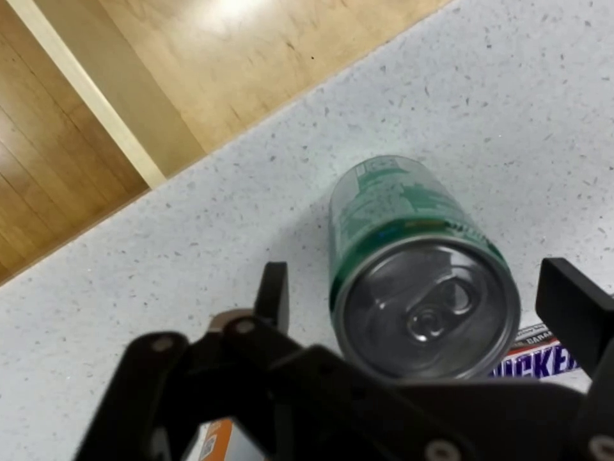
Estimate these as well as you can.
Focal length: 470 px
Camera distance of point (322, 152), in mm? 219 millimetres
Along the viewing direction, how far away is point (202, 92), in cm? 36.1 centimetres
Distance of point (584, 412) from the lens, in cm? 7.6 centimetres
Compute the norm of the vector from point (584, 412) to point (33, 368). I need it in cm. 27.9 centimetres
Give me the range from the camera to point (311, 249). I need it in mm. 237 millimetres
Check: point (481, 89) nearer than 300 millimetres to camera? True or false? True
